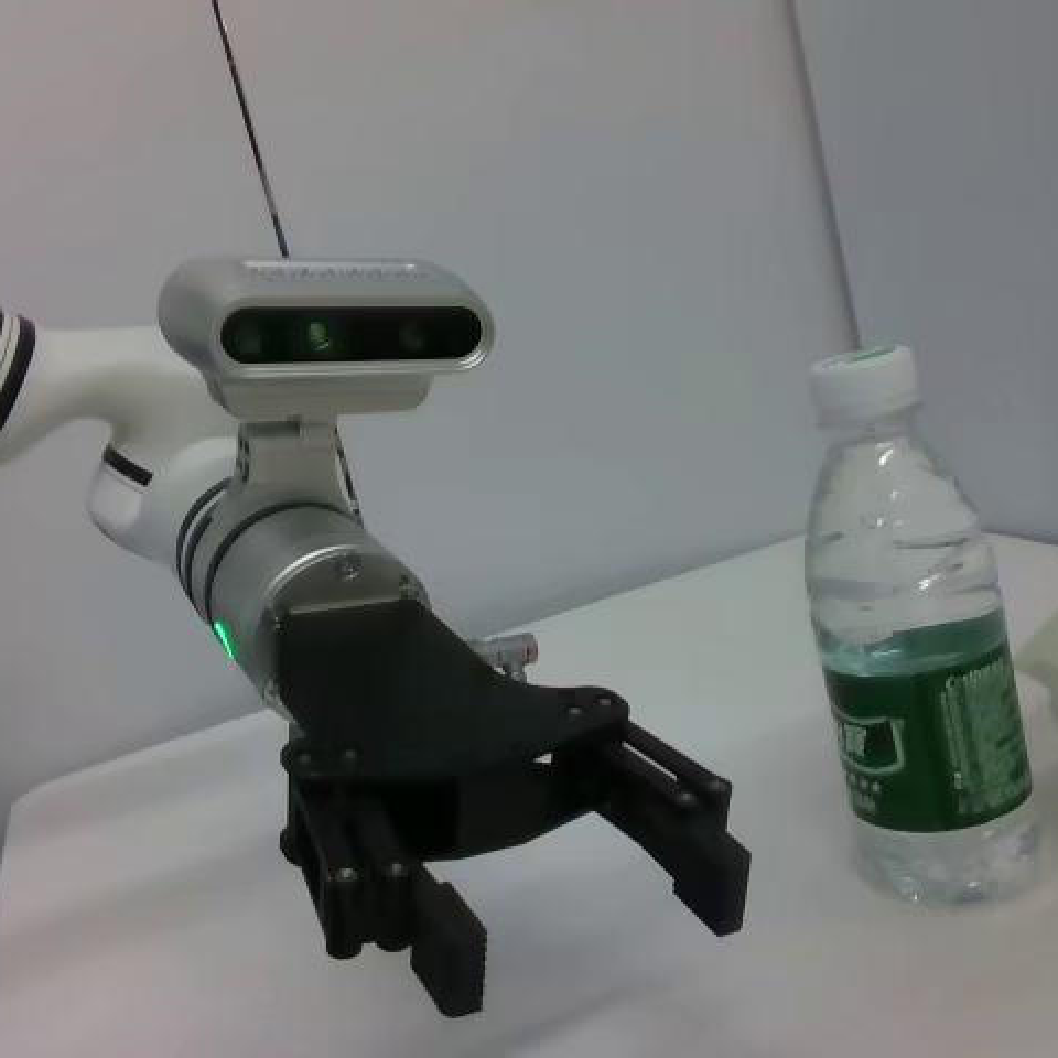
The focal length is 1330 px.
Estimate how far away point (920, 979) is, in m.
0.40
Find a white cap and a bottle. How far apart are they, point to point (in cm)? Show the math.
White cap: pixel (871, 384), depth ≈ 40.7 cm
Bottle: pixel (900, 563), depth ≈ 41.2 cm
Difference across the image ≈ 5.5 cm
Depth difference = 41.2 - 40.7 = 0.5 cm
Straight-line distance = √(difference across the image² + depth difference²) = √(5.5² + 0.5²) = 5.5 cm
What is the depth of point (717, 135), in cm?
88.0
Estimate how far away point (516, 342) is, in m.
0.86
